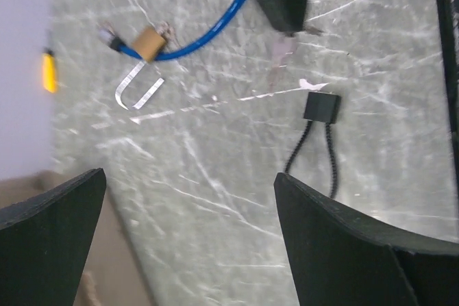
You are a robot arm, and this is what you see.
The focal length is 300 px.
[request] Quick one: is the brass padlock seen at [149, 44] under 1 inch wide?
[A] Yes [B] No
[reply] B
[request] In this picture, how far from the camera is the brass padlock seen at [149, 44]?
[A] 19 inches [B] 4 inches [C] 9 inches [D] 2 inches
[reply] A
